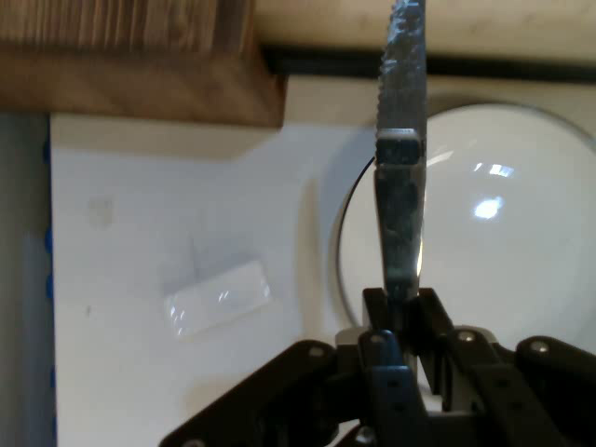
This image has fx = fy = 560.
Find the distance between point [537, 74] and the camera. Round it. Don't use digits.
Thirty-seven centimetres.
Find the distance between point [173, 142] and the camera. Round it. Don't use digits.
Forty-one centimetres.
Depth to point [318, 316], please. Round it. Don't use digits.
Thirty-eight centimetres.
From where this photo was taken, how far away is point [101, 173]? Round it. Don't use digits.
Forty-one centimetres.
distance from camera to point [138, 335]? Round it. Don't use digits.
Forty centimetres.
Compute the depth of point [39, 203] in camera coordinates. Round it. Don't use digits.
Forty-two centimetres.
